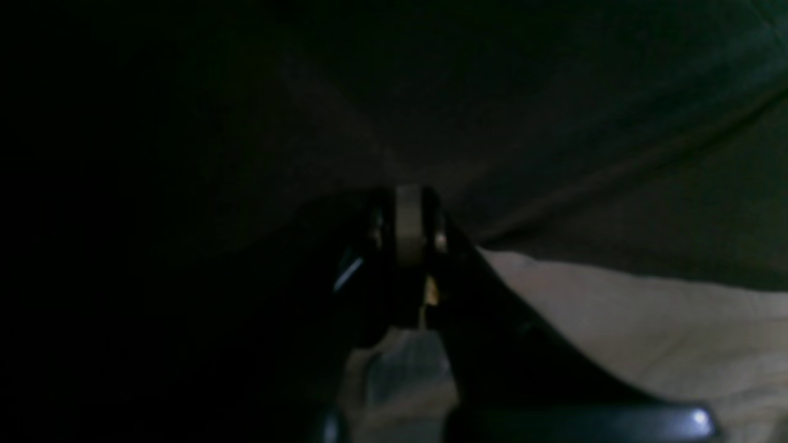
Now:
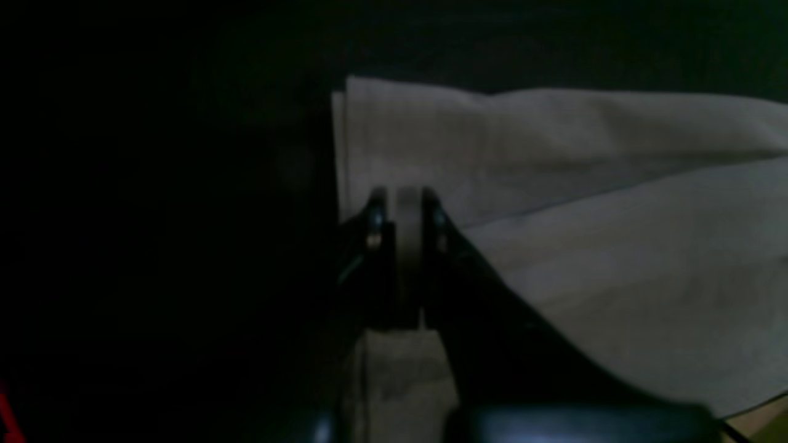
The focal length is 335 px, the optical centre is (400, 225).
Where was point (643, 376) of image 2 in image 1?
out of view
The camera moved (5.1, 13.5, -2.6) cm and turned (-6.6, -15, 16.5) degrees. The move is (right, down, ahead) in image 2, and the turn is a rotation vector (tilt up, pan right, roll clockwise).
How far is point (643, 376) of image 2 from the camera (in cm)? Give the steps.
In image 1: out of view, so can't triangulate
Depth by eye ≈ 18.2 cm
